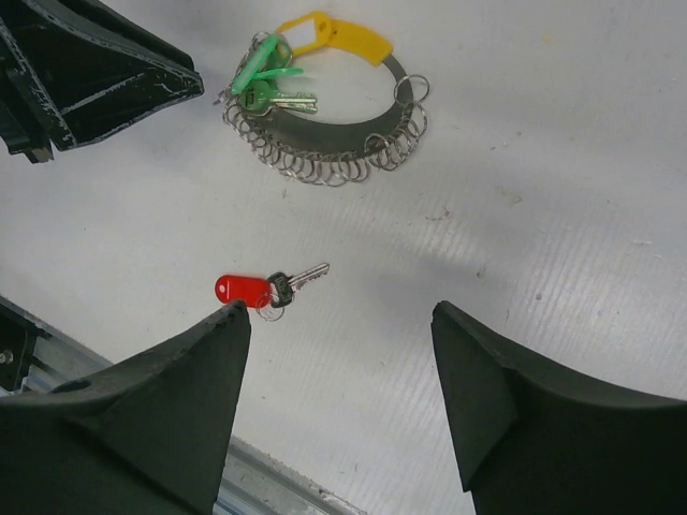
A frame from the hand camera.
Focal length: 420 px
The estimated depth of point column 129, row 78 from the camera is 223 mm.
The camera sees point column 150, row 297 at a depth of 343 mm.
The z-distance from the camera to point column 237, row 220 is 314 mm.
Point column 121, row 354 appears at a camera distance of 356 mm.
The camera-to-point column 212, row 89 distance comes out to 317 mm.
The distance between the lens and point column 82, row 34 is 192 mm.
